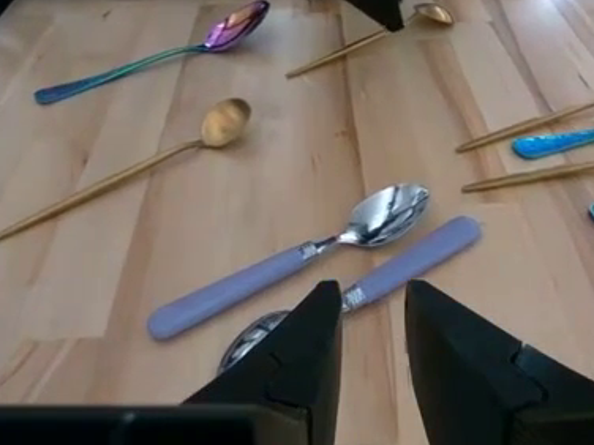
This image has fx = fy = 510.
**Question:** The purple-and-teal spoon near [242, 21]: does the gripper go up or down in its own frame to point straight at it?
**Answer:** up

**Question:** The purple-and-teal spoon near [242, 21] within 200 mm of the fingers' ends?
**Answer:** no

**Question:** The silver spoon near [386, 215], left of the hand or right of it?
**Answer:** right

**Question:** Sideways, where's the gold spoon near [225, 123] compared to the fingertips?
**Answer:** left by 84 mm

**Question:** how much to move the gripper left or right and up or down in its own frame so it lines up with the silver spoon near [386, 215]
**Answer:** right by 20 mm, down by 47 mm

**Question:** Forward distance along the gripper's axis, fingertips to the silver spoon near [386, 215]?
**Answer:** approx. 172 mm

